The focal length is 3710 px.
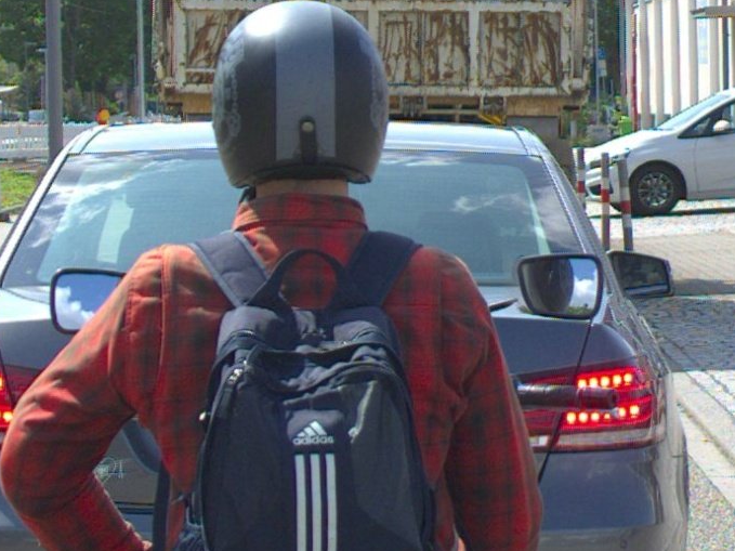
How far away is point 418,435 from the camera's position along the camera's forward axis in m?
4.63

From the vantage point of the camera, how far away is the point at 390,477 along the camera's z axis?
4.68 meters

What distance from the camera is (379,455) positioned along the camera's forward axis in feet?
15.2

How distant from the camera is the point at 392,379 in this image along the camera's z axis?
15.3 ft

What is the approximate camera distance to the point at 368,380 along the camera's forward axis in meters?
4.73

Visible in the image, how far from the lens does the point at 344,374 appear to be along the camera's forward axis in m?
4.77
